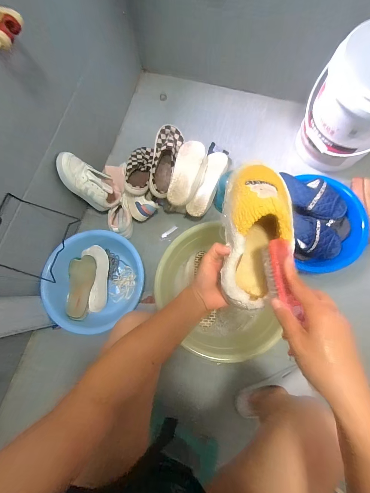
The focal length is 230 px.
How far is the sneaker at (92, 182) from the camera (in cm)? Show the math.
Edges: (56, 158), (118, 203)
Actual span across the view ≈ 25.3 cm
Span in pixels = √((118 - 56)² + (203 - 158)²) = 77 px
Distance from the camera = focal length × actual span / span in pixels = 230 × 25.3 / 77 = 75.6 cm
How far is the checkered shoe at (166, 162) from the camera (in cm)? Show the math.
Edges: (174, 126), (153, 196)
Actual span across the view ≈ 26.0 cm
Span in pixels = √((174 - 153)² + (196 - 126)²) = 73 px
Distance from the camera = focal length × actual span / span in pixels = 230 × 26.0 / 73 = 81.9 cm
